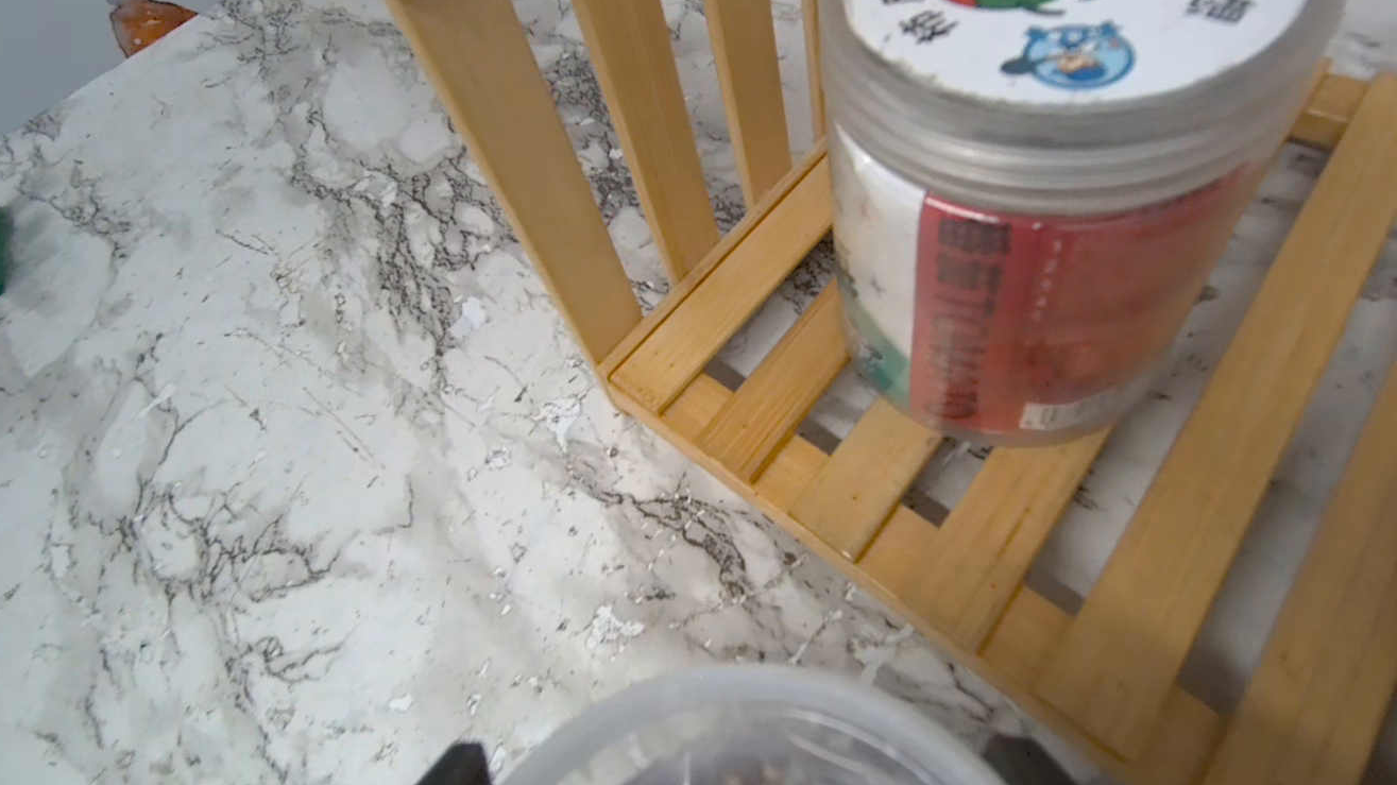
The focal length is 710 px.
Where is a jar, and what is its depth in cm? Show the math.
Location: (1082, 12)
Edges: (818, 5), (1233, 227)
Span in the image = √((1233 - 818)² + (227 - 5)²) = 471 px
Real span ≈ 8.1 cm
Depth = focal length × real span / span in the image = 710 × 8.1 / 471 = 12.2 cm
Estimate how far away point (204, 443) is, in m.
0.25
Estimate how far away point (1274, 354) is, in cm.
17.2
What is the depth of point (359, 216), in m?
0.30
